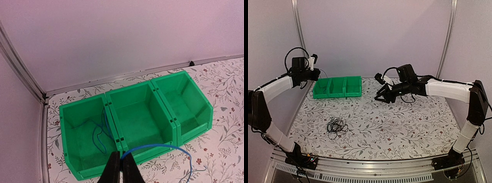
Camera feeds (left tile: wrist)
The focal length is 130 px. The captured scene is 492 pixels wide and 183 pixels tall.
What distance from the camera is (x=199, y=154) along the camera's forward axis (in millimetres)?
286

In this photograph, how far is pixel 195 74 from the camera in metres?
0.452

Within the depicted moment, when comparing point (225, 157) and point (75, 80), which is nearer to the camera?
point (225, 157)

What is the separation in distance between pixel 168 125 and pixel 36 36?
39.8cm

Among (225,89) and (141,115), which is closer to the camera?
(141,115)

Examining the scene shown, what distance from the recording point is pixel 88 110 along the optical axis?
338mm

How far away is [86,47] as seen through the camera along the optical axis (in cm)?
35.8

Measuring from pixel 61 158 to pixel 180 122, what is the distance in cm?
34.0

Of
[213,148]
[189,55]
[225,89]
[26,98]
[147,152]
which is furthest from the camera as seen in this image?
[189,55]

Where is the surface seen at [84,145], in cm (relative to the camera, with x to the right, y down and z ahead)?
(-9.6, 14.2, 31.7)

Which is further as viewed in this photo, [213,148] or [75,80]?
[75,80]

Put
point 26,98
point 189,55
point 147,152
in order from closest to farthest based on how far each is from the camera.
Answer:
point 147,152 → point 26,98 → point 189,55

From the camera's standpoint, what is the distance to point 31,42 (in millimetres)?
289

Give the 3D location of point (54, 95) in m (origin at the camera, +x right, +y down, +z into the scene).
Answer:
(-0.235, 0.015, 0.420)

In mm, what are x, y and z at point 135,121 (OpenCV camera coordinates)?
(38, 82, 353)

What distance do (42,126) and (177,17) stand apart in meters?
0.556

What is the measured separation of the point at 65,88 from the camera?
17.97 inches

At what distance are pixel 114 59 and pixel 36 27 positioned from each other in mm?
259

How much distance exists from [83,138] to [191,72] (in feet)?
1.430

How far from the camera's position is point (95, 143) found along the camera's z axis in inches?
12.69

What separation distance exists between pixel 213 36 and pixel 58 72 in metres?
0.606

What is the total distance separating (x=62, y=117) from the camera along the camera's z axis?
0.285m

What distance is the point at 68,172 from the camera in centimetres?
27.6
